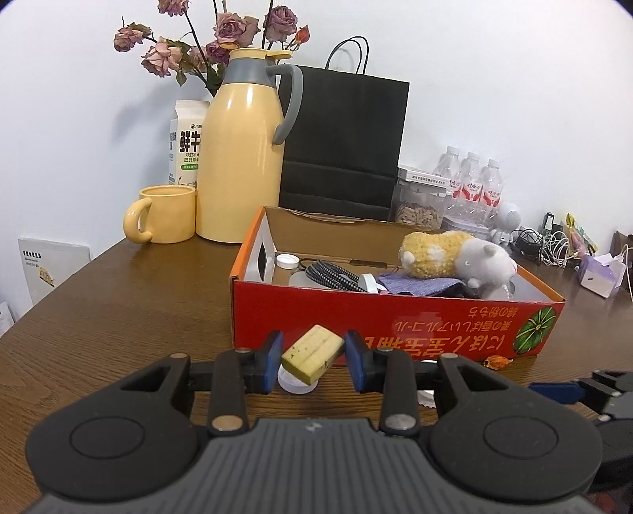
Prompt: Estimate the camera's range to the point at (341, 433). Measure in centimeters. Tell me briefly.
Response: Roughly 5.6 cm from the viewpoint.

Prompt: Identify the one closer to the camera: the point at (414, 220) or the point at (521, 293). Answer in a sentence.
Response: The nearer one is the point at (521, 293).

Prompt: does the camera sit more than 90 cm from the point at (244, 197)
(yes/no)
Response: no

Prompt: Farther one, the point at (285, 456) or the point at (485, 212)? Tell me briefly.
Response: The point at (485, 212), I'd say.

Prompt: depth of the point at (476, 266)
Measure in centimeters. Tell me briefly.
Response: About 26.9 cm from the camera.

